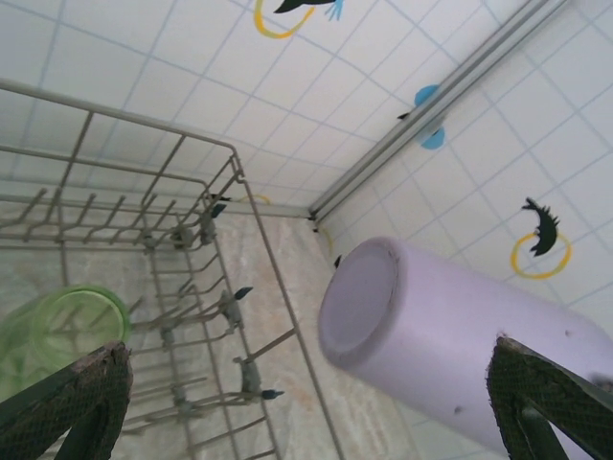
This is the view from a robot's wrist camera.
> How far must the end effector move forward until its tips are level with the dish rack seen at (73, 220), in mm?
approximately 319 millimeters
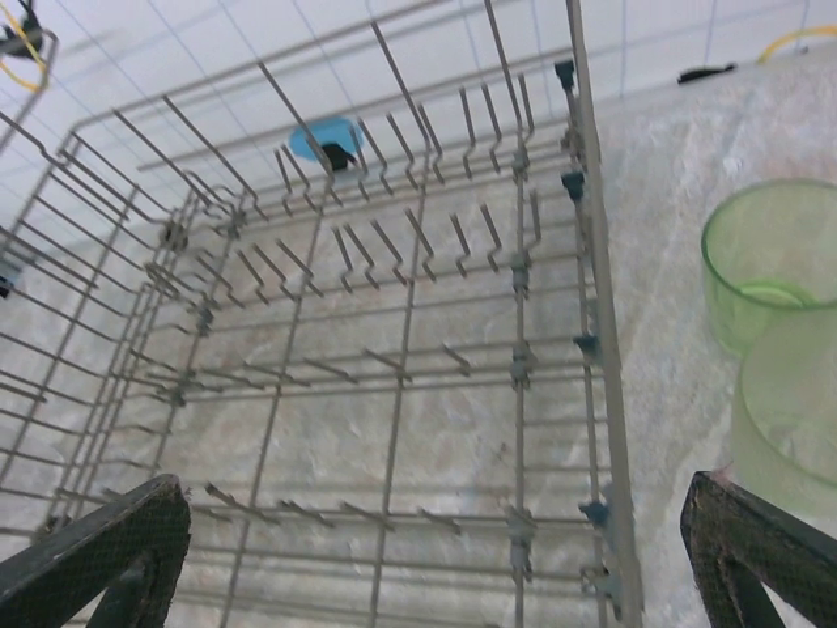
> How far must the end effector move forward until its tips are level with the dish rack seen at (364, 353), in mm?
approximately 306 millimeters
